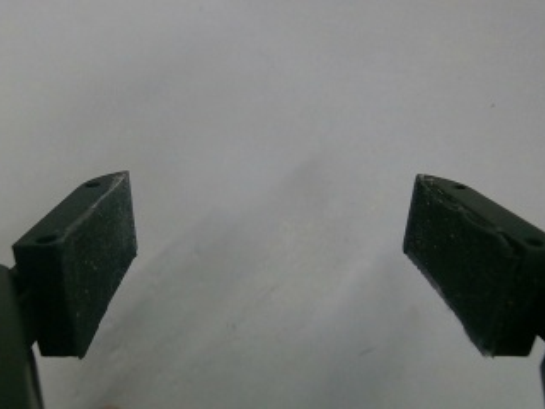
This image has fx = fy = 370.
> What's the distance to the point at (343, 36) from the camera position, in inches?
That's 7.2in.
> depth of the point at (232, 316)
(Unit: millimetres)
Approximately 128mm.
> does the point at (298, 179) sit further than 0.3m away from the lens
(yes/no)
no
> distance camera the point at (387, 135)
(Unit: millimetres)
Looks like 165mm.
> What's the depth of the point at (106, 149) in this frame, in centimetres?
Roughly 14.2cm.
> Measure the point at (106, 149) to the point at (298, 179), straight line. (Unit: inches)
Just about 3.1in.
